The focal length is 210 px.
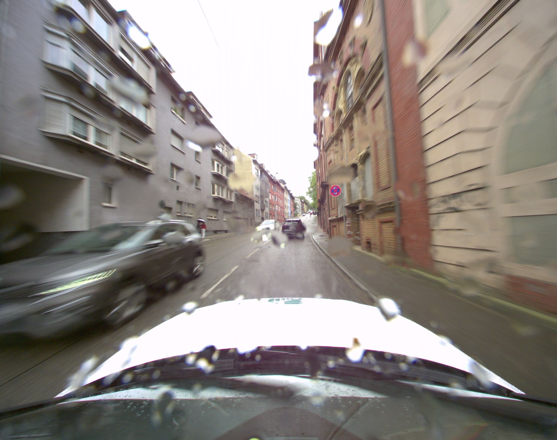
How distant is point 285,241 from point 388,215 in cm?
945

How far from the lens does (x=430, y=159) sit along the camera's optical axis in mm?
4836

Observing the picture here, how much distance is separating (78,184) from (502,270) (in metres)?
14.5

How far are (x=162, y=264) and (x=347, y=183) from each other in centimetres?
904

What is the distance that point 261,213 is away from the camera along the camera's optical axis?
1739 inches

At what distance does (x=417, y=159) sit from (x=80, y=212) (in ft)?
44.0

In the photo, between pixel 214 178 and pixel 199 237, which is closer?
pixel 199 237

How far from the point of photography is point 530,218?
2982 millimetres

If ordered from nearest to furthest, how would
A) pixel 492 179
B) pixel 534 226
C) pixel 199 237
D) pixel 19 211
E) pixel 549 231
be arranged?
pixel 549 231, pixel 534 226, pixel 492 179, pixel 199 237, pixel 19 211

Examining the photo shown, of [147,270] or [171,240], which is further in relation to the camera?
[171,240]

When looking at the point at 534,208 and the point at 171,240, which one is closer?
the point at 534,208

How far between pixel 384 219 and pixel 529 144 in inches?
162

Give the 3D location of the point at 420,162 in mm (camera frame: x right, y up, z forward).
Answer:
(3385, 1358, 5109)

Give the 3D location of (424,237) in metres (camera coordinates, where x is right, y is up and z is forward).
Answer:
(3.48, -0.46, 5.11)

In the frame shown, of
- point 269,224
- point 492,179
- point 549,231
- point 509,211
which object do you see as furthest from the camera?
point 269,224

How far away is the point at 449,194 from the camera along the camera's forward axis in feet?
14.3

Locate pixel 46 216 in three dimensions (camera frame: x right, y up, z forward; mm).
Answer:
(-10842, 120, 9576)

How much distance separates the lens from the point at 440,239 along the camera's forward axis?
465 cm

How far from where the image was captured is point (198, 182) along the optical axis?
2096 centimetres

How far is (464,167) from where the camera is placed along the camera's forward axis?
399 centimetres

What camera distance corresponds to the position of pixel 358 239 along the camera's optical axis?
1051 cm

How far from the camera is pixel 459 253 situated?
13.7 feet

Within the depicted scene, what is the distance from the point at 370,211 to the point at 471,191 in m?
4.04
